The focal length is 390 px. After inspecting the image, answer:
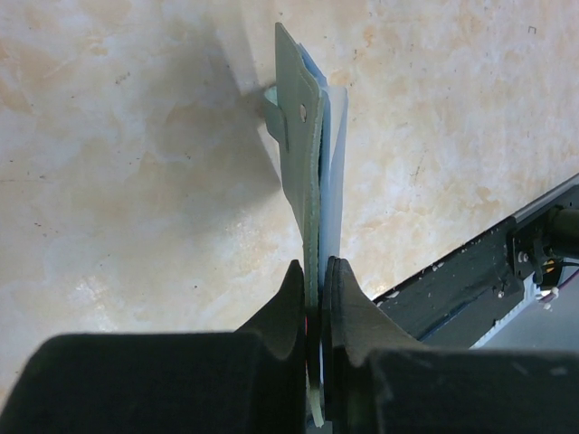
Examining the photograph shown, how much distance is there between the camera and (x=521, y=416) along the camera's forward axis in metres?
0.028

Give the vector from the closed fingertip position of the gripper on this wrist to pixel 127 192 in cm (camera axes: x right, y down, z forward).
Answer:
(-9.9, -3.3, 6.7)

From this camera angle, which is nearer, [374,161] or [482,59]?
[374,161]

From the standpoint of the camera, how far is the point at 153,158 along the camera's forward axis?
0.221 meters

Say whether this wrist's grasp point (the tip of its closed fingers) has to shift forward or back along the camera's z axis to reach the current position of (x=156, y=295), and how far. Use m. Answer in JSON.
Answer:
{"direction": "forward", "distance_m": 0.084}

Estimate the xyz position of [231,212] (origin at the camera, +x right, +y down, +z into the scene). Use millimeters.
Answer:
(-36, -3, 249)

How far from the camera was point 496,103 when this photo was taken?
0.387m

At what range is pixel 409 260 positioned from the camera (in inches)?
13.75

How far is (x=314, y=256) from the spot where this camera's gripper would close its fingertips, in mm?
41

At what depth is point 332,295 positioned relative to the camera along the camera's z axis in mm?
106

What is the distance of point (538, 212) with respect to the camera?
462 mm

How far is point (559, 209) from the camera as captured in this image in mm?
463

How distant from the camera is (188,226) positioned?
23.7cm

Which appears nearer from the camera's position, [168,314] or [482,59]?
[168,314]

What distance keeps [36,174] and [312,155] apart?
0.152 meters

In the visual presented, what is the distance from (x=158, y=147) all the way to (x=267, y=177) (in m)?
0.070

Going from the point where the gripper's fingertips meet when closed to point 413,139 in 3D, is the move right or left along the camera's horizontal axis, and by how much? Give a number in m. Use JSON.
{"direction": "right", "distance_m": 0.094}

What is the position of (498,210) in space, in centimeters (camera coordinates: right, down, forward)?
(23.4, -0.8, 41.9)

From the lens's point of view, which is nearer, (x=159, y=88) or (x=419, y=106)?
(x=159, y=88)

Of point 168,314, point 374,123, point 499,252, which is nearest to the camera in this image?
point 168,314

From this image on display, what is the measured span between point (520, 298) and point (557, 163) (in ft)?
0.611

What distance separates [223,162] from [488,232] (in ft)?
1.036

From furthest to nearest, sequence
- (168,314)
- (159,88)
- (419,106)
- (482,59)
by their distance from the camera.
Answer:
(482,59)
(419,106)
(168,314)
(159,88)

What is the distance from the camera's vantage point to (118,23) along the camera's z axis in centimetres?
20.2

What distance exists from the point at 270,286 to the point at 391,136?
0.506 ft

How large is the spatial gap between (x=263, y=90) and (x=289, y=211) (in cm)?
8.1

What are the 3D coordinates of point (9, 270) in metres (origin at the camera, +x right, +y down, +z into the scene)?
(-0.131, 0.025, 0.194)
